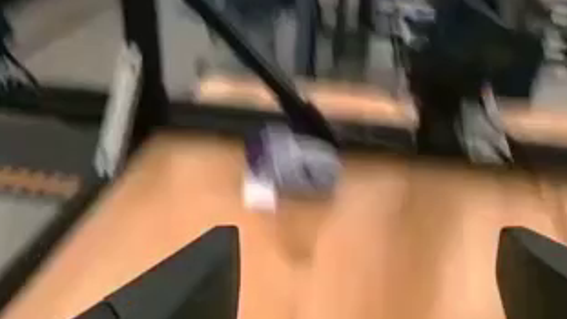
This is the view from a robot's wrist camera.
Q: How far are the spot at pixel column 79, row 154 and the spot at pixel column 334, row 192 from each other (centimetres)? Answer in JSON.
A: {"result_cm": 30.6}
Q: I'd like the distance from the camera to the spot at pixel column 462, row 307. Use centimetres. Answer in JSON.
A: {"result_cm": 49.9}
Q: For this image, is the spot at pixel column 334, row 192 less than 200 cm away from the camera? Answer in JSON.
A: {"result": true}
